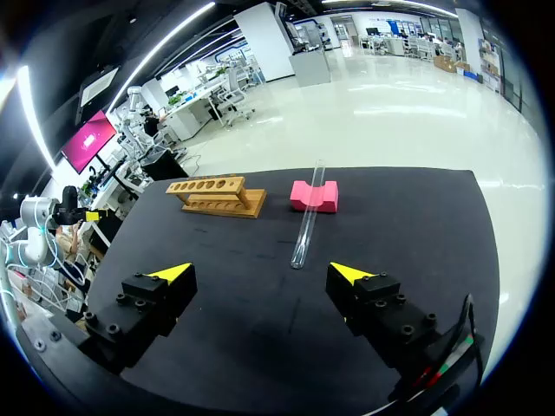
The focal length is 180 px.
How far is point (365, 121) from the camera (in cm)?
177.1
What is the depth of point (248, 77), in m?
4.31
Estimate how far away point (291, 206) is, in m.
0.35
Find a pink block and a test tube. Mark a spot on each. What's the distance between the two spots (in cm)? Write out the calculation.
Pink block: pixel (324, 195), depth: about 29.4 cm
Test tube: pixel (307, 225), depth: about 31.3 cm
Gap in the image plane: about 5.8 cm
Depth gap = 31.3 - 29.4 = 1.9 cm
Distance = sqrt(gap in the image plane^2 + depth gap^2) = sqrt(5.8^2 + 1.9^2) = 6.1 cm
